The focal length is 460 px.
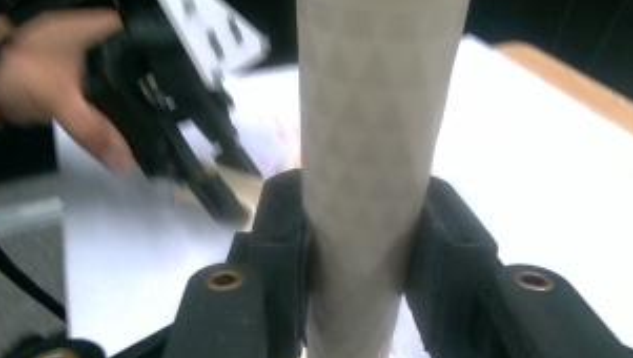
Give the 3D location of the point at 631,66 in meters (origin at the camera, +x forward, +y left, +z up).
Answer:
(1.292, -0.890, 0.317)

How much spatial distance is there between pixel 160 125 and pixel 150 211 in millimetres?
82

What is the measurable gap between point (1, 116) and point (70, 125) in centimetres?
5.9

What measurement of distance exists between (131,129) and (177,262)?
0.09m

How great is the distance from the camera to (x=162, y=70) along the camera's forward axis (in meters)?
0.25

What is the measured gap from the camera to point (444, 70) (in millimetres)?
70

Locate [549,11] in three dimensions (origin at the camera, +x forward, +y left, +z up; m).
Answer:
(1.325, -0.671, 0.481)

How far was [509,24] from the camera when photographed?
4.605ft

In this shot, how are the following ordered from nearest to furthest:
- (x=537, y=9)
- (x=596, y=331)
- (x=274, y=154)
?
1. (x=596, y=331)
2. (x=274, y=154)
3. (x=537, y=9)

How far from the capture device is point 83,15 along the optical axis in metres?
0.27

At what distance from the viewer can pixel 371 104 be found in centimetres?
6.8

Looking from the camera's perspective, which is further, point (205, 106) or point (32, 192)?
point (32, 192)

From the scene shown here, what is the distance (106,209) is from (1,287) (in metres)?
1.07

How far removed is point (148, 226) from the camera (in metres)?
0.31

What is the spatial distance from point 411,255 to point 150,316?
21.2cm

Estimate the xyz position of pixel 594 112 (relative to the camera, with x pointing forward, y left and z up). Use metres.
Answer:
(0.464, -0.282, 0.067)

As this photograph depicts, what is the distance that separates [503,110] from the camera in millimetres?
457

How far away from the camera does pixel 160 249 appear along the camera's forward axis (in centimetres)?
29.8

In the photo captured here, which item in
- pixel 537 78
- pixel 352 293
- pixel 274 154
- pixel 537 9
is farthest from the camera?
pixel 537 9

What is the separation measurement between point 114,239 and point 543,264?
0.942 feet

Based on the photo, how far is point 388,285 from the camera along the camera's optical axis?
91mm

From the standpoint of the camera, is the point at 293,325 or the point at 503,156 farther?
the point at 503,156

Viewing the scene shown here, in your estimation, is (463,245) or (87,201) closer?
(463,245)
